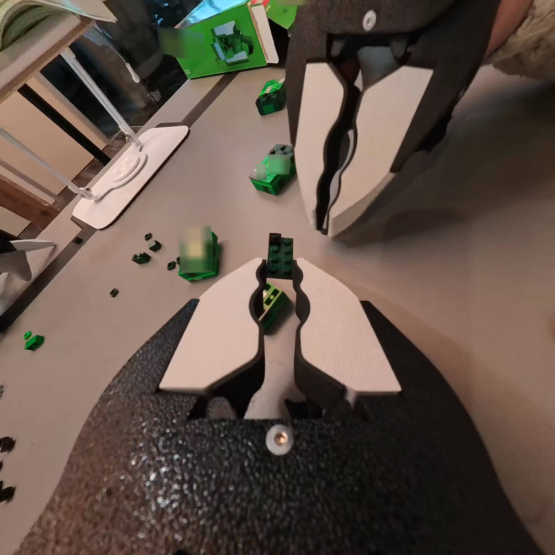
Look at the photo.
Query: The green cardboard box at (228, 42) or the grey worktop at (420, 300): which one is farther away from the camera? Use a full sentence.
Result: Of the two, the green cardboard box at (228, 42) and the grey worktop at (420, 300), the farther is the green cardboard box.
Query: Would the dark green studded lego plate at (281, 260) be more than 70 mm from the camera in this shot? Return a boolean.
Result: true
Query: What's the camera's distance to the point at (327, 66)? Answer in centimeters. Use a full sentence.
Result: The point at (327, 66) lies at roughly 12.1 cm from the camera.
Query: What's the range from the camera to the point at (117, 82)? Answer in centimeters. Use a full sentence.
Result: From the lens, the point at (117, 82) is about 289.8 cm away.
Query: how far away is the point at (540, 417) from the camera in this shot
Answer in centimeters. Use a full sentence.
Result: The point at (540, 417) appears at a camera distance of 9.9 cm.
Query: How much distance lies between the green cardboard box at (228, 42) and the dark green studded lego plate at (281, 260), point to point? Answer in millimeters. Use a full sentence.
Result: The 3D distance between the green cardboard box at (228, 42) and the dark green studded lego plate at (281, 260) comes to 467 mm.
